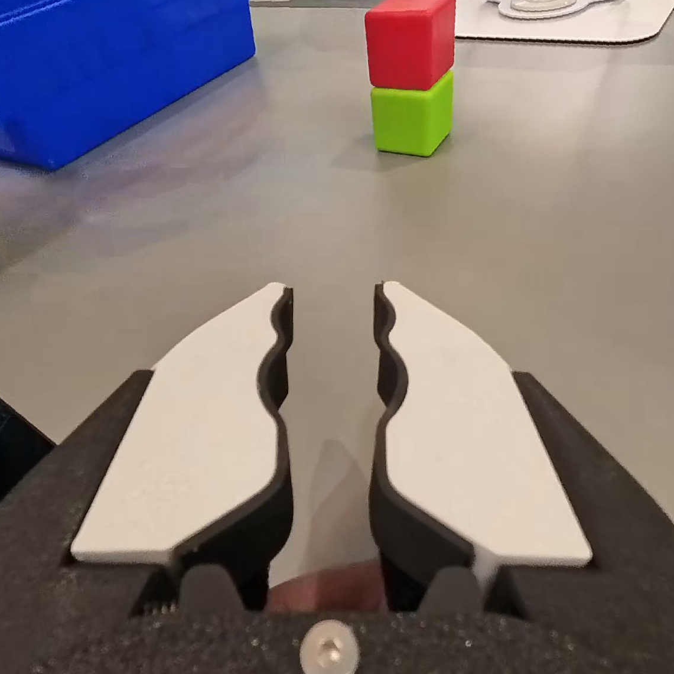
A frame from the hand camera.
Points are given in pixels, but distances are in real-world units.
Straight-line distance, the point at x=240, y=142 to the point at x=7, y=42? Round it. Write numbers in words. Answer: sixteen centimetres
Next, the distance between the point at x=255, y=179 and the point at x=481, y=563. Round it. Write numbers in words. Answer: thirty-one centimetres
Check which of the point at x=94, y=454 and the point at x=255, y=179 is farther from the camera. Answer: the point at x=255, y=179
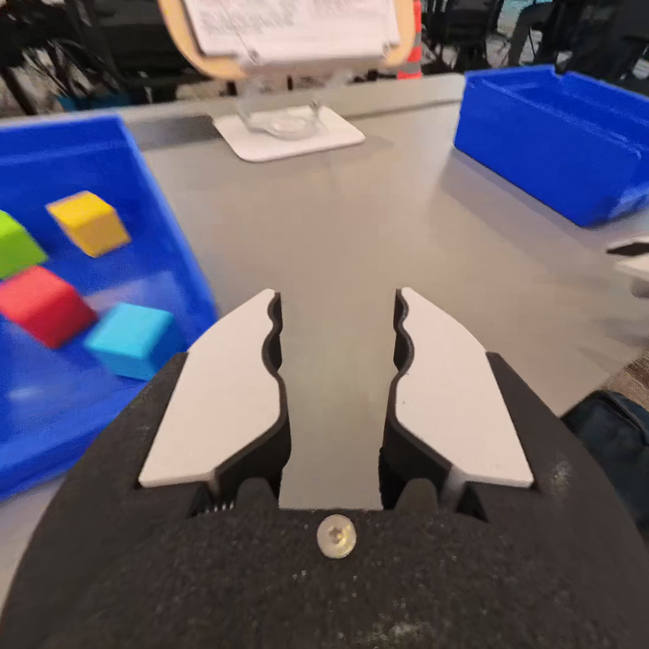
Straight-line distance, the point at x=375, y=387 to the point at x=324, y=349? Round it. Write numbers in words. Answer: five centimetres
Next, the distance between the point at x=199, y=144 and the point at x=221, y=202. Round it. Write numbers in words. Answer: seventeen centimetres
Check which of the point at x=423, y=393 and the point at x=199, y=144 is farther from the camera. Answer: the point at x=199, y=144
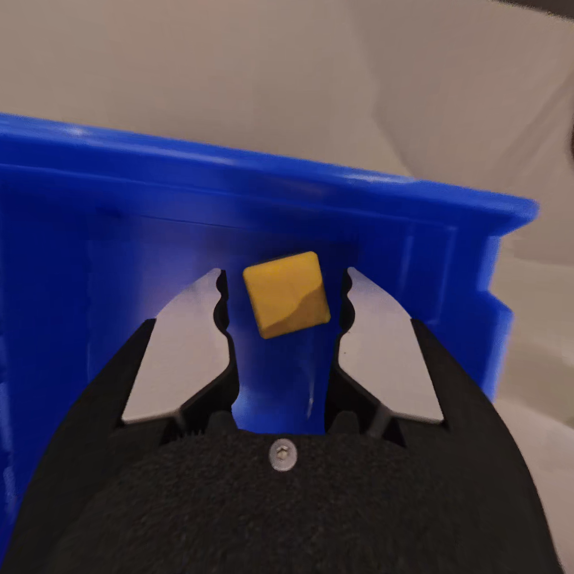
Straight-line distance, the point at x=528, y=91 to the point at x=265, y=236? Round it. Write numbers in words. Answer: twenty-one centimetres
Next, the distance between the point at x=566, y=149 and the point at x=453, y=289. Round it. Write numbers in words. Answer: nineteen centimetres
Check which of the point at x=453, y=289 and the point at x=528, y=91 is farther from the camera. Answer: the point at x=528, y=91
